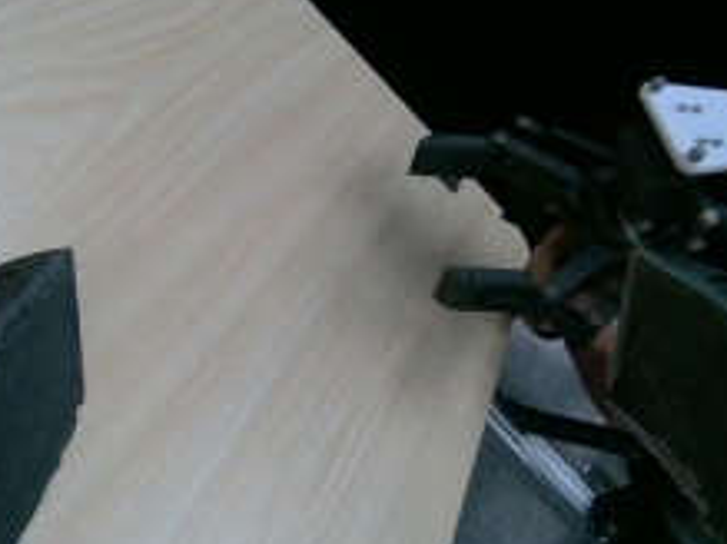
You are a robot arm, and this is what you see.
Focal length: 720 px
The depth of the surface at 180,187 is 0.31 m.
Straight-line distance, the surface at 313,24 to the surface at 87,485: 0.35 m.
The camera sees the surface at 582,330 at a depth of 0.33 m.
